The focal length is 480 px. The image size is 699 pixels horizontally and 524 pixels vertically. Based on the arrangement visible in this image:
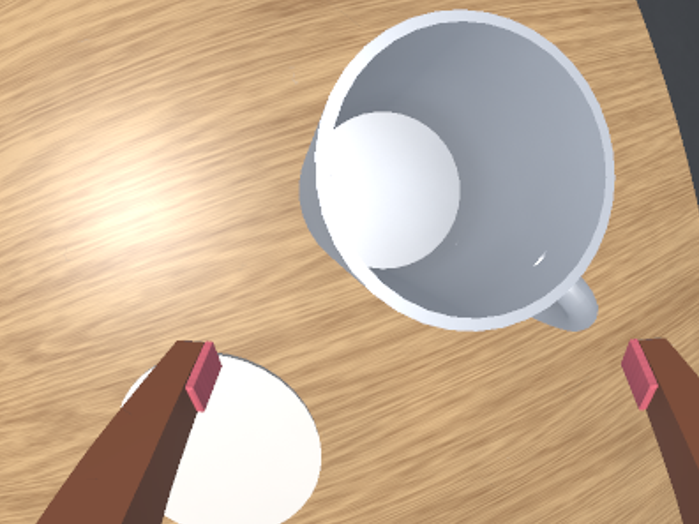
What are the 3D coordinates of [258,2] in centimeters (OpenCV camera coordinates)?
(-4.4, -11.4, 19.1)

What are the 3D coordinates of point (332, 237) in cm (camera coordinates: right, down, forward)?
(-0.3, -0.5, 9.8)

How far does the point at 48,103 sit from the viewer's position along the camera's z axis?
18.3cm

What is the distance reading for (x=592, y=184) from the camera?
0.111m

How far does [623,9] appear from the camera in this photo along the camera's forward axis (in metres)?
0.216

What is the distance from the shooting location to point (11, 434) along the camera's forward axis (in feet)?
0.634

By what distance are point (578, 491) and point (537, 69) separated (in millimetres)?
243

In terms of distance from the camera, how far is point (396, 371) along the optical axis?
0.216 meters

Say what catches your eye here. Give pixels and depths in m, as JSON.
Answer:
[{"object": "mug", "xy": [463, 175], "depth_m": 0.201}, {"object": "coaster", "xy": [246, 454], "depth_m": 0.206}]

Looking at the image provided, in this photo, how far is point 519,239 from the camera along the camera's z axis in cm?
14.3

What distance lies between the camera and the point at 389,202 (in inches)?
8.03

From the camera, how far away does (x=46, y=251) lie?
0.621 ft
